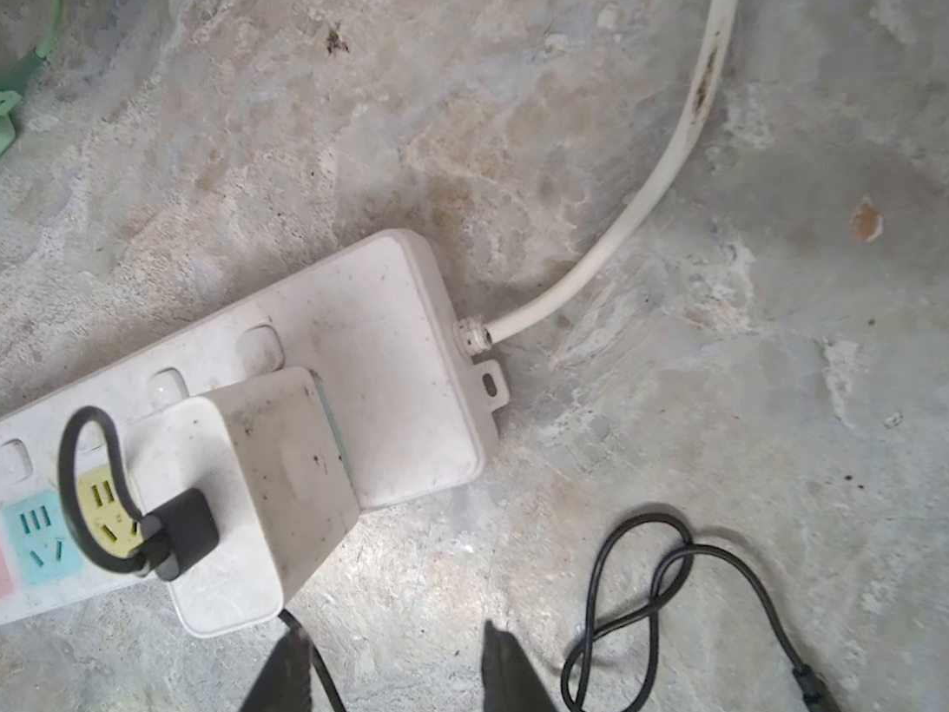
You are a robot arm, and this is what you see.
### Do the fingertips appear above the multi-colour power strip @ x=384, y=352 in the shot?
No

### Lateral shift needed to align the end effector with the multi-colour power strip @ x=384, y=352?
Left: 0.7cm

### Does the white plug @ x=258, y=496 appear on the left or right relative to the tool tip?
Left

